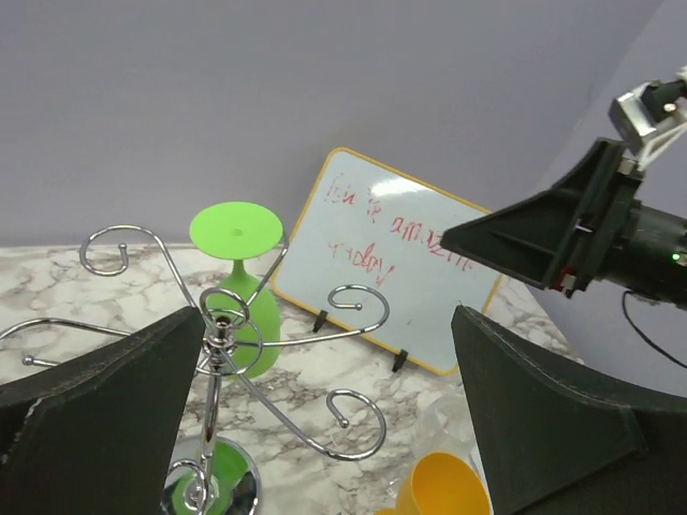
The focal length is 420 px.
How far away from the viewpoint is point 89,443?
83 mm

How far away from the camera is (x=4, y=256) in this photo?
0.661 m

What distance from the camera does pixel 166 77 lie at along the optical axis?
1.908ft

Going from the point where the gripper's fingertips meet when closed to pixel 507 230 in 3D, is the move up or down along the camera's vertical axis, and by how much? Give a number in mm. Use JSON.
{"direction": "up", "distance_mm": 41}

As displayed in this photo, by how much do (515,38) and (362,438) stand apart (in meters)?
0.696

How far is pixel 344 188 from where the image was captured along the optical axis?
28.41 inches

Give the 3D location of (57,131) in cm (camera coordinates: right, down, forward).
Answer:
(-40.9, -18.6, 58.7)

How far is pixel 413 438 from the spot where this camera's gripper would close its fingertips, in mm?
405

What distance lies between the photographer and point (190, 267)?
753 mm

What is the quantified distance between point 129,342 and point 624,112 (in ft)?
1.085

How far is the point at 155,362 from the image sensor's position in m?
0.111

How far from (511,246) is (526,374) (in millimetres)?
213

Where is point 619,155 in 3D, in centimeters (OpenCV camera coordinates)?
(16.3, -6.4, 24.9)

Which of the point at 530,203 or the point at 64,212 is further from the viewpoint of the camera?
the point at 64,212

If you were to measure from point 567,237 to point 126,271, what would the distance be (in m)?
0.678

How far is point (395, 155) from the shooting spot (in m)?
0.806

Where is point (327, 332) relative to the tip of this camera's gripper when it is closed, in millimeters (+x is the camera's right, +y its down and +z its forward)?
(-26, 101, 581)

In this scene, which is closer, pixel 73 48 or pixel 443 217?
pixel 73 48

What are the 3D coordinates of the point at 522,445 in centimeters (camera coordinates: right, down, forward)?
(3.9, 4.1, 9.3)

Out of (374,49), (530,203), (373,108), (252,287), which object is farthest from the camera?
(373,108)

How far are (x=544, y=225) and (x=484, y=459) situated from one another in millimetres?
200

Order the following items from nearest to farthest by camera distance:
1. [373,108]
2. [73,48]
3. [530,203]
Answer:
[530,203]
[73,48]
[373,108]

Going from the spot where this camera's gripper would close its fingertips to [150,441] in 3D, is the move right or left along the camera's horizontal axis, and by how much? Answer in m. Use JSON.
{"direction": "left", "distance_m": 0.044}

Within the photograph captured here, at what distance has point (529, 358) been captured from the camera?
0.095 metres

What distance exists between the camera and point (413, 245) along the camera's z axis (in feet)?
2.317

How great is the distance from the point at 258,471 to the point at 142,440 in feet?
1.601

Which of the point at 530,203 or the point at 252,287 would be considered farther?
the point at 252,287
